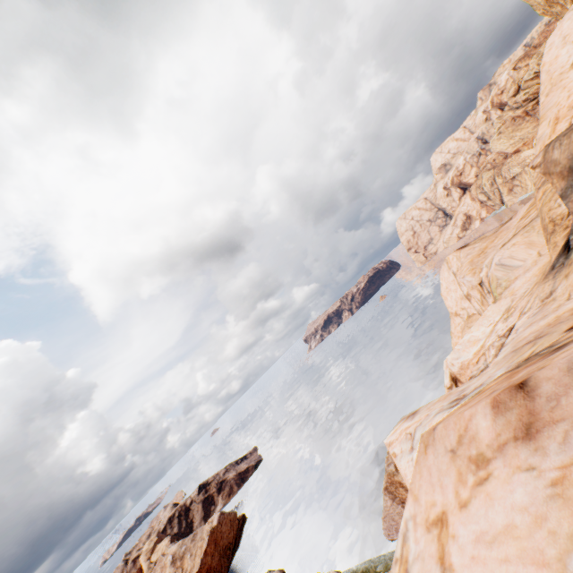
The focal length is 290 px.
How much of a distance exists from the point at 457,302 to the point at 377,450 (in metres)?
32.9

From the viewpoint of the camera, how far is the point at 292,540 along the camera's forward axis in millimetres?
48844

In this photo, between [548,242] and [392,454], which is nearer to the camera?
[392,454]

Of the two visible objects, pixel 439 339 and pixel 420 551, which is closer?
pixel 420 551

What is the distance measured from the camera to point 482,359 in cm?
1503

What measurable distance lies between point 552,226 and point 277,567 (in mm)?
59633

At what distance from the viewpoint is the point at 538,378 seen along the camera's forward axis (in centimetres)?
342

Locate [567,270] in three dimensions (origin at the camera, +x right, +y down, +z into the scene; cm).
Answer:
(1041, -58, 1062)

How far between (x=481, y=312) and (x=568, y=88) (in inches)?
704

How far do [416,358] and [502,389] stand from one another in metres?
71.3

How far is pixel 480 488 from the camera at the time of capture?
135 inches

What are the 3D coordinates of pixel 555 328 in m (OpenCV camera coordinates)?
(7.56, 1.17, 8.05)

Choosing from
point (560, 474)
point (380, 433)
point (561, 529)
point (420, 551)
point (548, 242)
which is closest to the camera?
point (561, 529)

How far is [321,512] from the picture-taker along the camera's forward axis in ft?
160

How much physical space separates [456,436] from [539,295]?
37.4 ft

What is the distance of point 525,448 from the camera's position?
3.10m

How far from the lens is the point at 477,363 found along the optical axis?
15352 millimetres

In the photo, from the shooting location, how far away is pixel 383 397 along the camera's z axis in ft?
213

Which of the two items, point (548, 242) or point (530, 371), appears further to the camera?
point (548, 242)

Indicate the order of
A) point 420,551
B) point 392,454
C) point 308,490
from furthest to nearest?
point 308,490
point 392,454
point 420,551

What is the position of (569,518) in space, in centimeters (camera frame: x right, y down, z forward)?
(225, 185, 228)

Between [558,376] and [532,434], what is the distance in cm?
71

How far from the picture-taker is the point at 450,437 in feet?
14.5
